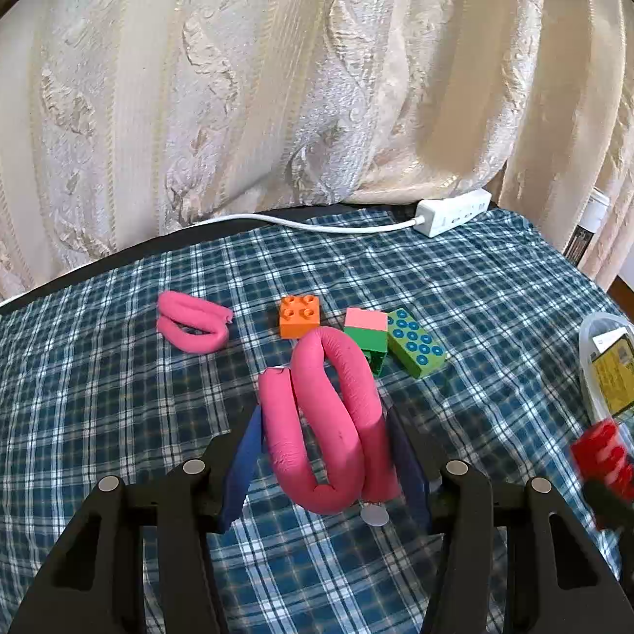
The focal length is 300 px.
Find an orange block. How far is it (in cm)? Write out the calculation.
Pixel: (299, 313)
Edges: (279, 317), (319, 317)
Apparent size = 319 - 279 = 40 px
Physical size: about 3.1 cm
Depth = focal length * physical size / apparent size = 300 * 3.1 / 40 = 23.2 cm
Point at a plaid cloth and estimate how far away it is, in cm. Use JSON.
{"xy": [69, 390], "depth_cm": 19.2}
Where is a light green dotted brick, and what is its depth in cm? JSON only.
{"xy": [419, 350], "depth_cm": 22.1}
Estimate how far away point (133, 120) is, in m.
0.219
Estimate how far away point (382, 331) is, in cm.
21.2
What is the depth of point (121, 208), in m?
0.289
